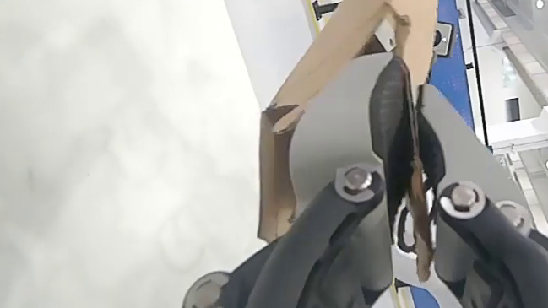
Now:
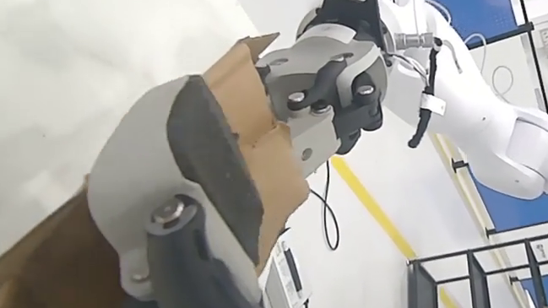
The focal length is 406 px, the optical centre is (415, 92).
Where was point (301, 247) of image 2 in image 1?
out of view
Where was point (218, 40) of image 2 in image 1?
[230, 117]
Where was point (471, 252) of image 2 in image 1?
out of view
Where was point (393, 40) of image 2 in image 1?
hidden
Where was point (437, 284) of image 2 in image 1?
out of view
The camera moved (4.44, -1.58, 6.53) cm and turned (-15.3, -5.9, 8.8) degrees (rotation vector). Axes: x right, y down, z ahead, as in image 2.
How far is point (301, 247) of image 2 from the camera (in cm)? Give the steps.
In image 1: out of view, so can't triangulate
Depth ~ 154.8 cm
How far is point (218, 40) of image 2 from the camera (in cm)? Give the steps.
In image 1: (230, 117)
Lens distortion: small
With the camera's turn undone = (230, 117) rotated by (15.3, 5.9, -8.8) degrees = (274, 33)
Disparity in x = 274 - 218 = 56 px
Pixels from centre = 274 - 415 = -141 px
Depth = (focal length * move right - pixels from centre * move ahead) / disparity = (406 * 4.44 - (-141) * 6.53) / 56 = (1802.64 - (-920.73)) / 56 = 2723.37 / 56 = 48.6 cm
